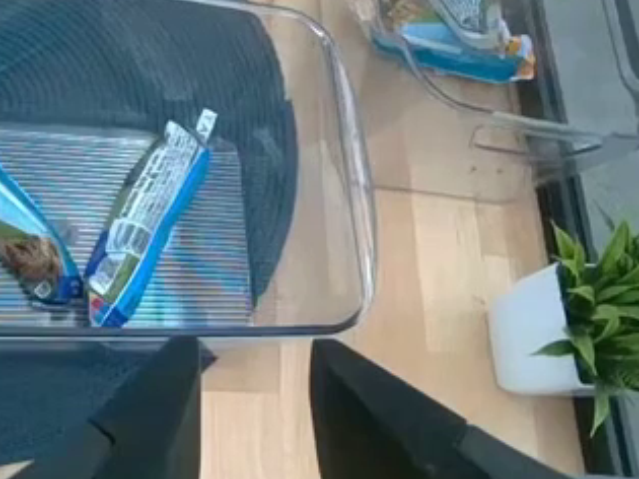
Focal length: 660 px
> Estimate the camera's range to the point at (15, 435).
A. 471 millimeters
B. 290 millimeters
B
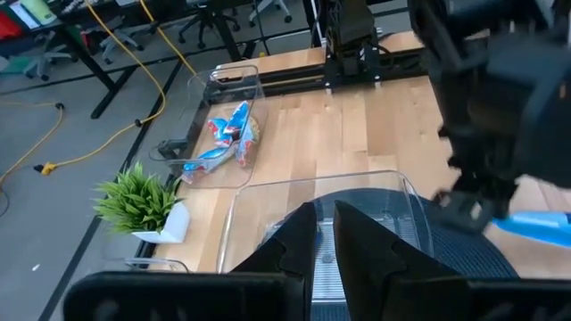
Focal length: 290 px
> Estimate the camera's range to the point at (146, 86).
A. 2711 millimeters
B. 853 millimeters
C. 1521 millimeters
A
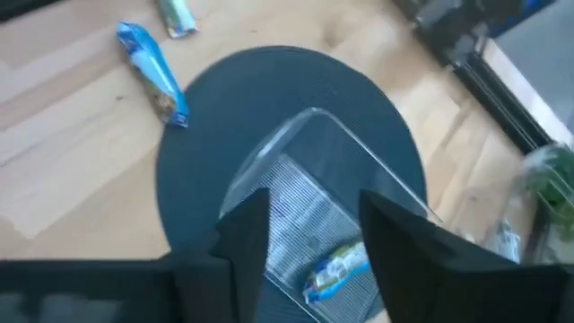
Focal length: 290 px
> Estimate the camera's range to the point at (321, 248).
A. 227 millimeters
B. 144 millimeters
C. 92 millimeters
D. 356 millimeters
D
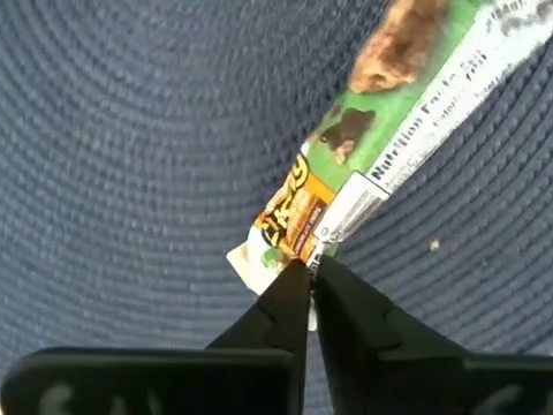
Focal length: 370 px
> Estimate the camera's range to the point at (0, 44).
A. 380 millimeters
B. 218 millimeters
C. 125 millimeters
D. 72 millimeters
C
